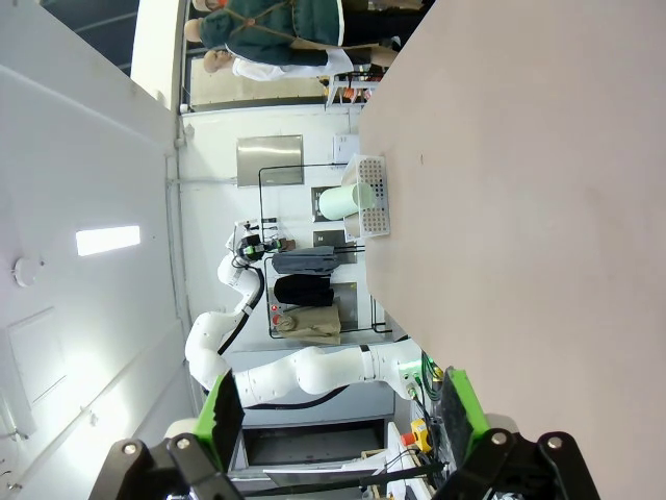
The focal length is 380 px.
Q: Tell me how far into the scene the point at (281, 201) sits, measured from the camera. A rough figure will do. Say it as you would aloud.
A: Four hundred eighteen centimetres.
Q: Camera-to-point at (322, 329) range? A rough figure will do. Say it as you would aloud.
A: Four hundred fourteen centimetres.
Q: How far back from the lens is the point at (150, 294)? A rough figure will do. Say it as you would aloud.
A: Three hundred thirty-one centimetres.
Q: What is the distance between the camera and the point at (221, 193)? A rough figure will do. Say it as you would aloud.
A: Four hundred twelve centimetres.
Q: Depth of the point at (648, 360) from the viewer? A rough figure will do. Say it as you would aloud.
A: Nineteen centimetres.
